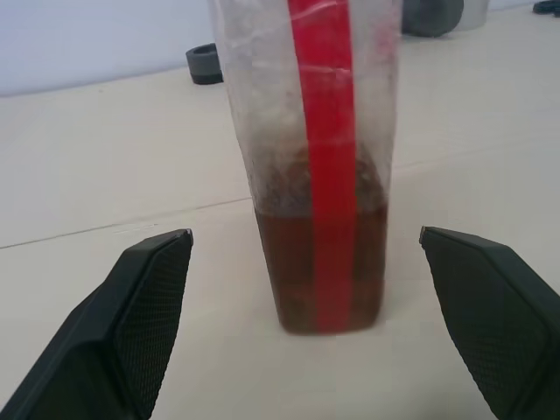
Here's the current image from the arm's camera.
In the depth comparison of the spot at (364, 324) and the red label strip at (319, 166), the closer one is the red label strip at (319, 166).
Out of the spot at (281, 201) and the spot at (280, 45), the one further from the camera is the spot at (281, 201).
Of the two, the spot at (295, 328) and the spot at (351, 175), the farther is the spot at (295, 328).
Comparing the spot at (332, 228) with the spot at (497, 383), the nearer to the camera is the spot at (497, 383).
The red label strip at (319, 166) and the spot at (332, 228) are 2.2 cm apart.
